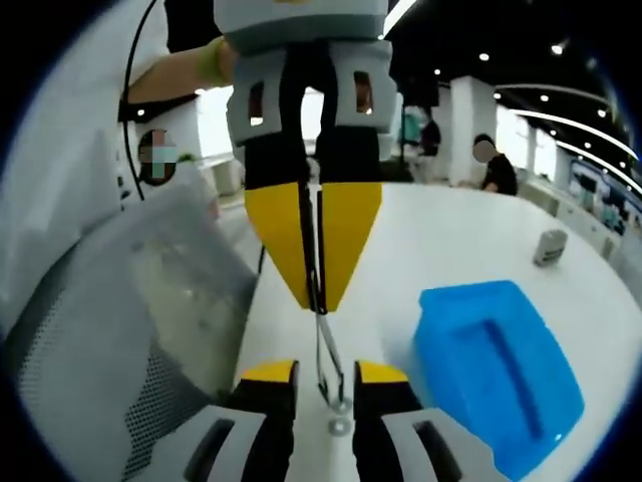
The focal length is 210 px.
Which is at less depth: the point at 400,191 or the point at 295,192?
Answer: The point at 295,192
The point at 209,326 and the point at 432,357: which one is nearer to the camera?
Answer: The point at 432,357
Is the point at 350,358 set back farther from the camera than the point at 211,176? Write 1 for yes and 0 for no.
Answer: 0
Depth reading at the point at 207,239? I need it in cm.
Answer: About 22.1 centimeters
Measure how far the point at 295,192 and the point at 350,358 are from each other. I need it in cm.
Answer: About 15.4 centimeters
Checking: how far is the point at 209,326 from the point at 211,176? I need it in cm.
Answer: About 384.0 centimeters
